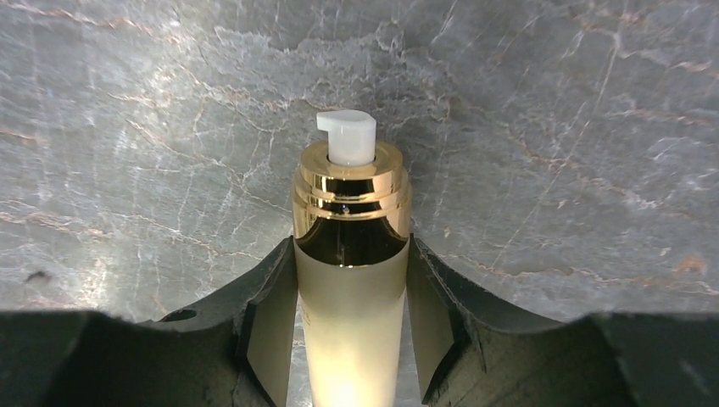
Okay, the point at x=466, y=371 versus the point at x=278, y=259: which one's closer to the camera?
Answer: The point at x=466, y=371
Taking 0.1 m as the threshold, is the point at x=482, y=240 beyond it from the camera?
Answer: Yep
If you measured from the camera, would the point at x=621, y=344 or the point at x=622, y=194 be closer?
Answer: The point at x=621, y=344
